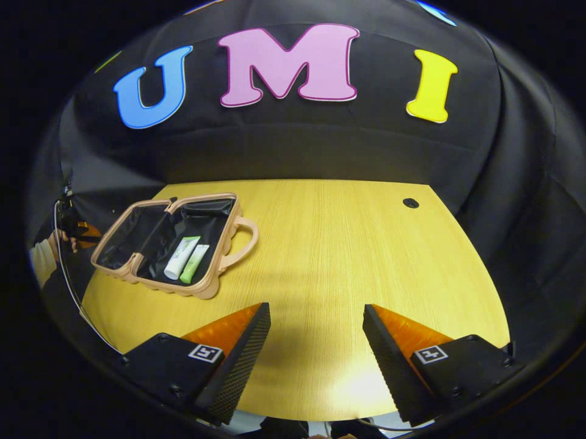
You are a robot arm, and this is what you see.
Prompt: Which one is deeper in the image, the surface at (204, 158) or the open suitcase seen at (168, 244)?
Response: The surface at (204, 158) is farther.

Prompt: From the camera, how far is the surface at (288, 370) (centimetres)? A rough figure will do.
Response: Depth: 23 cm.

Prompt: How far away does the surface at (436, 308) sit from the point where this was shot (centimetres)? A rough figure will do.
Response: Approximately 27 cm.

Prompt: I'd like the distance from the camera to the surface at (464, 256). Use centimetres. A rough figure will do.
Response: Looks like 35 cm.

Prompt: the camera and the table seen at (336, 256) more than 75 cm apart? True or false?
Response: False

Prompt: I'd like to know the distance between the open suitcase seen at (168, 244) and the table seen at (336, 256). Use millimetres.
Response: Close to 430 mm.

